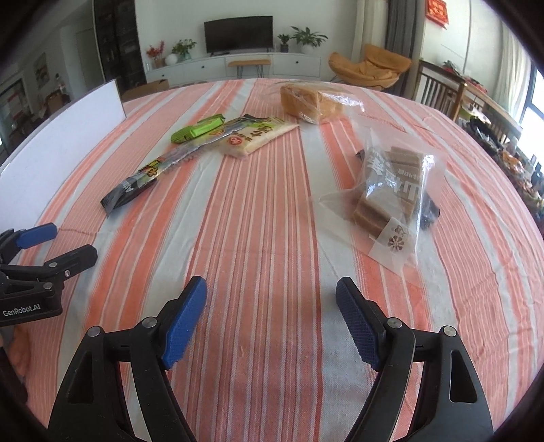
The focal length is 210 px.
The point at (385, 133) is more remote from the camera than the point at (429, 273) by 5 inches.
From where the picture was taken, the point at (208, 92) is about 15 inches away.
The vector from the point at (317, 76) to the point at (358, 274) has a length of 110 inches.
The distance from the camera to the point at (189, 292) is 4 inches.
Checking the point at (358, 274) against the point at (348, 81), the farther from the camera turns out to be the point at (348, 81).
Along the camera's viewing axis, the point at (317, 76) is 83 inches out.
